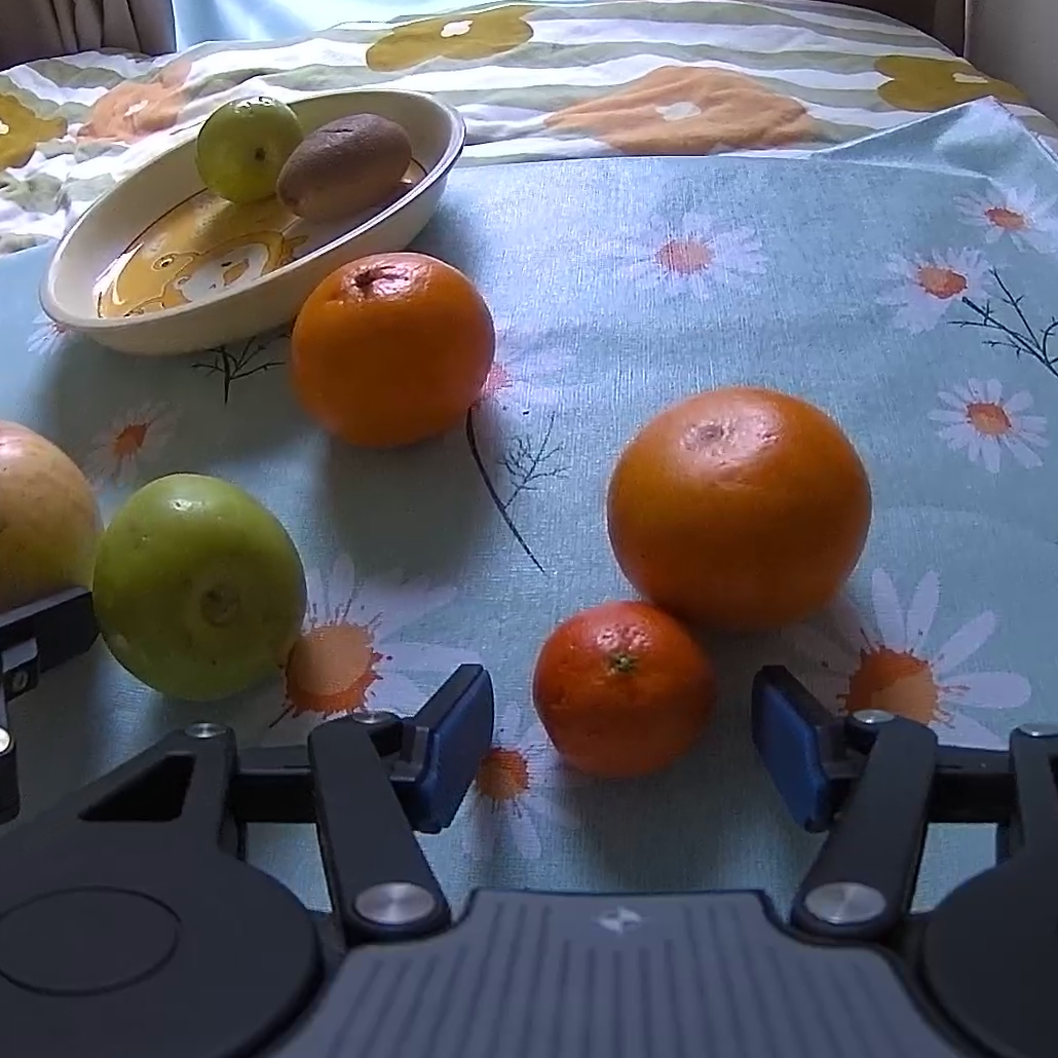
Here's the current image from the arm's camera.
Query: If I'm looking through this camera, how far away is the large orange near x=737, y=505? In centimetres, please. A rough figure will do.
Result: 15
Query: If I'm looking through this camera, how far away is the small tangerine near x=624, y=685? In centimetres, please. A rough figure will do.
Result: 14
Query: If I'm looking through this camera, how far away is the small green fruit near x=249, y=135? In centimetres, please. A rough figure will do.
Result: 30
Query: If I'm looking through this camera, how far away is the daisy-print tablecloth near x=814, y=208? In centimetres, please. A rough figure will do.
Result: 30
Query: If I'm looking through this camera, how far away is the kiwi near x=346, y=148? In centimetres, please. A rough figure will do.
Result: 28
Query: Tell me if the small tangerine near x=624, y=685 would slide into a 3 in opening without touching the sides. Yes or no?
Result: yes
